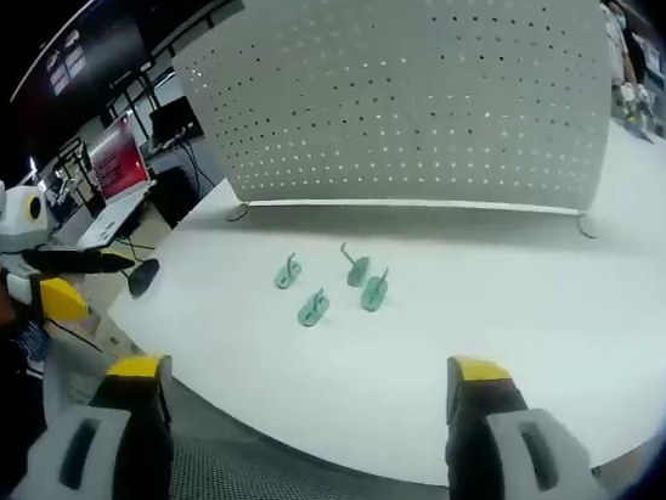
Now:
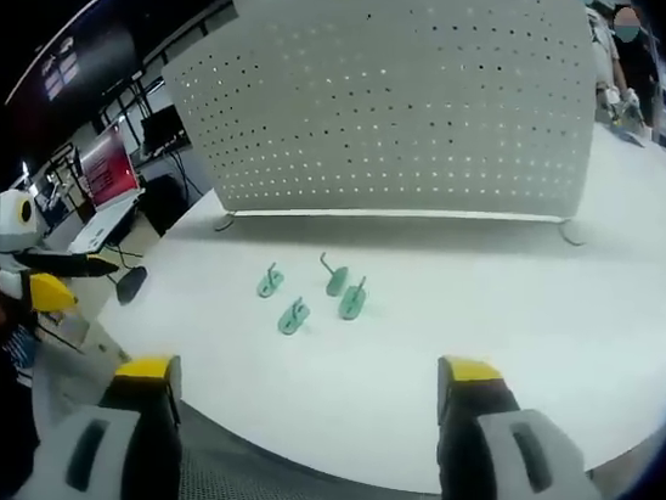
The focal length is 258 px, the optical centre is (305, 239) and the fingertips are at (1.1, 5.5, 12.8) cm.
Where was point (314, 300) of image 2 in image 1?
[334, 291]
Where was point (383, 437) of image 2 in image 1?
[400, 431]
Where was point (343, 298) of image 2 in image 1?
[365, 289]
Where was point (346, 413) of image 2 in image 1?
[366, 406]
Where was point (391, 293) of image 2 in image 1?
[411, 285]
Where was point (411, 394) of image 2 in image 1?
[426, 388]
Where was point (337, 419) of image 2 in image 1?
[356, 412]
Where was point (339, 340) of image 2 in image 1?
[360, 331]
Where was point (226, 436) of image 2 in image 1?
[239, 427]
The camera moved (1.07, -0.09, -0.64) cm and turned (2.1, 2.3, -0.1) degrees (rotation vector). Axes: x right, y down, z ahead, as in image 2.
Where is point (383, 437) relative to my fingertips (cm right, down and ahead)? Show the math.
Match in image 1: (400, 431)
Lens distortion: too large to triangulate
Depth ≈ 17.4 cm
Right of the camera ≈ 7.0 cm
Down from the camera ≈ 17.9 cm
From the fingertips = (right, down, depth) - fingertips = (7.0, 17.9, 17.4) - (1.1, 5.5, 12.8) = (5.9, 12.4, 4.6) cm
Between the fingers? no
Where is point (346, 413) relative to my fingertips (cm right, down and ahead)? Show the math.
Match in image 1: (366, 406)
Lens distortion: too large to triangulate
Depth ≈ 20.5 cm
Right of the camera ≈ 4.0 cm
Down from the camera ≈ 16.7 cm
From the fingertips = (right, down, depth) - fingertips = (4.0, 16.7, 20.5) - (1.1, 5.5, 12.8) = (2.9, 11.2, 7.7) cm
Between the fingers? no
